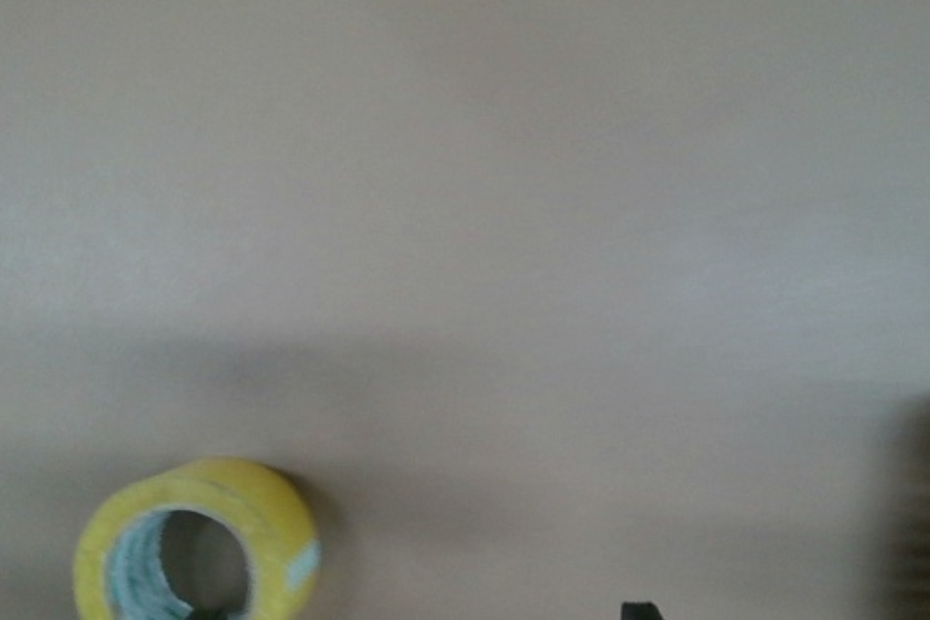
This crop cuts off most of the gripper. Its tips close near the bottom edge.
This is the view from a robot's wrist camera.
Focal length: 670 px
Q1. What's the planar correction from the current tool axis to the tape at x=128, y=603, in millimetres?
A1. 158 mm left / 73 mm down

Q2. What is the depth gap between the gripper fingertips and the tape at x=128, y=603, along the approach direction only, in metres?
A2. 0.159 m

